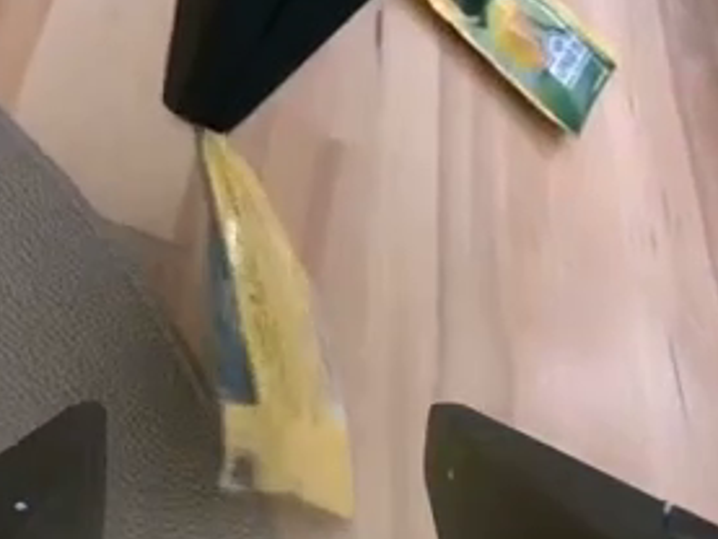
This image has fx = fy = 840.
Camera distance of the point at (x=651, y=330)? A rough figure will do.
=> 27 centimetres
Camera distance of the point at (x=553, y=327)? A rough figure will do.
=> 24 centimetres
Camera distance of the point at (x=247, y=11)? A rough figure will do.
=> 12 centimetres
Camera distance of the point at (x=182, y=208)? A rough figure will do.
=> 18 centimetres
